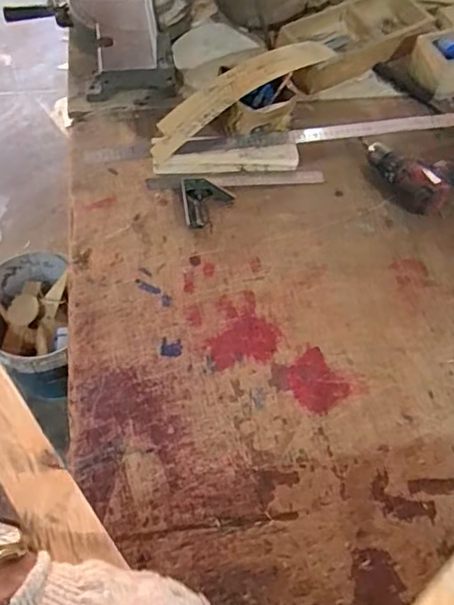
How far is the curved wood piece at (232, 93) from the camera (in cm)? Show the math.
Edge pixels: (150, 152), (318, 43)
Actual size ≈ 33.5 cm
Apparent size = sqrt((318 - 150)^2 + (152 - 43)^2) = 200 px
Focal length ≈ 550 px
Distance from the camera = focal length * actual size / apparent size = 550 * 33.5 / 200 = 92.1 cm
